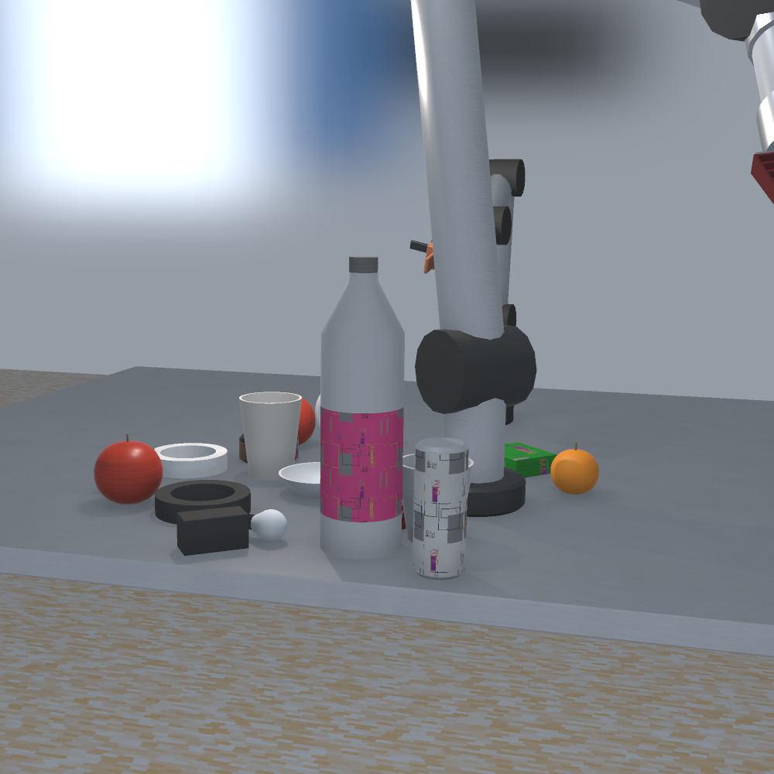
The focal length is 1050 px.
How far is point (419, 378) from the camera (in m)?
1.285
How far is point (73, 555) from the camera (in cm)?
109.8
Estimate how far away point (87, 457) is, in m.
1.511
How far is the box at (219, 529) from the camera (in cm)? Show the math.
Real span ≈ 7.4 cm
Opposite edges: (177, 534), (248, 527)
Span in the image = √((248 - 177)² + (534 - 527)²) = 71 px
Distance from the camera = focal length · real span / span in the image = 1050 · 7.4 / 71 = 109.4 cm
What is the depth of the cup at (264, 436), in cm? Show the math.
Real span ≈ 6.9 cm
Opposite edges: (244, 436), (296, 436)
Span in the image = 296 - 244 = 52 px
Distance from the camera = focal length · real span / span in the image = 1050 · 6.9 / 52 = 139.3 cm
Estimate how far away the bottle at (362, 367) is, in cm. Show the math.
Real span ≈ 31.3 cm
Opposite edges: (362, 256), (362, 559)
Span in the image = 559 - 256 = 303 px
Distance from the camera = focal length · real span / span in the image = 1050 · 31.3 / 303 = 108.5 cm
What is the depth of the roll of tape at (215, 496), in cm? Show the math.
Real span ≈ 11.2 cm
Opposite edges: (154, 506), (250, 492)
Span in the image = √((250 - 154)² + (506 - 492)²) = 97 px
Distance from the camera = focal length · real span / span in the image = 1050 · 11.2 / 97 = 121.2 cm
